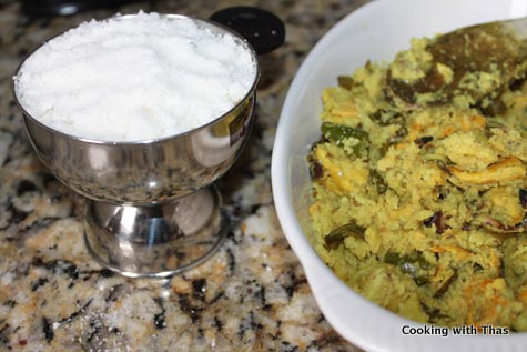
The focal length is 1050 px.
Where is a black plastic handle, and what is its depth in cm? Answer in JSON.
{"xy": [253, 27], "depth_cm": 44.3}
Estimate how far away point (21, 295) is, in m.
0.40
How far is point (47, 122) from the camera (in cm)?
36.3
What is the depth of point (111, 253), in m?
0.41
